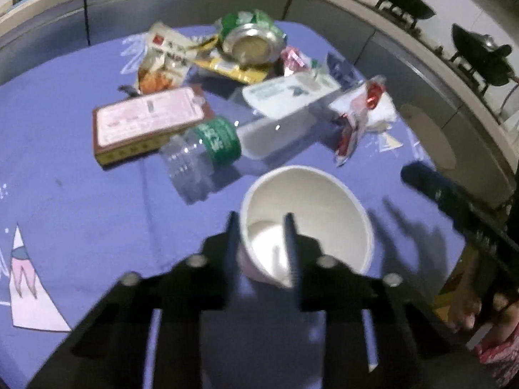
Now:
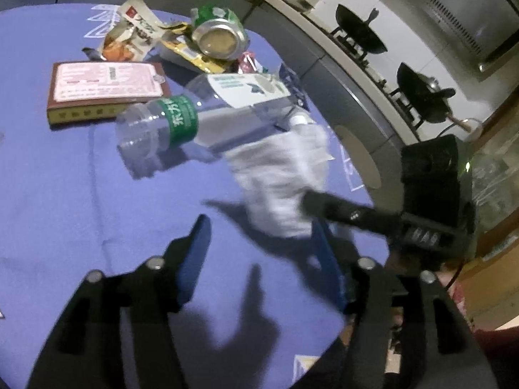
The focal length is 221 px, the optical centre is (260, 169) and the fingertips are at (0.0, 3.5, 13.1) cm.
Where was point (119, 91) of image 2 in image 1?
[160, 123]
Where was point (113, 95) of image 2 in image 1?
[155, 128]
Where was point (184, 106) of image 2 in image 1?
[222, 128]
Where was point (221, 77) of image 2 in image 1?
[258, 87]
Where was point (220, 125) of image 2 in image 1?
[265, 138]
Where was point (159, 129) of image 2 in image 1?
[200, 157]
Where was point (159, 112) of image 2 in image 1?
[197, 140]
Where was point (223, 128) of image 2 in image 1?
[271, 139]
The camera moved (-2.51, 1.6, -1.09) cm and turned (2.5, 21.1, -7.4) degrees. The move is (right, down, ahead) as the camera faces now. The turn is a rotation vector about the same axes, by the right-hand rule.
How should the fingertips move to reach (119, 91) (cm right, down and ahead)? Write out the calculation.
Match in image 1: (160, 123)
Lens distortion: too large to triangulate
Estimated depth ≈ 15.0 cm
Right of the camera ≈ -11.9 cm
Down from the camera ≈ -6.5 cm
From the fingertips = (right, down, depth) − fingertips = (-11.9, -6.5, 15.0) − (0.0, 3.5, 13.1) = (-11.9, -10.0, 1.9) cm
Between the fingers? no
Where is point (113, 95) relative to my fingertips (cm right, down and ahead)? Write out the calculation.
Match in image 1: (155, 128)
Lens distortion: too large to triangulate
Estimated depth ≈ 14.5 cm
Right of the camera ≈ -12.1 cm
Down from the camera ≈ -6.1 cm
From the fingertips = (right, down, depth) − fingertips = (-12.1, -6.1, 14.5) − (0.0, 3.5, 13.1) = (-12.1, -9.6, 1.4) cm
Between the fingers? no
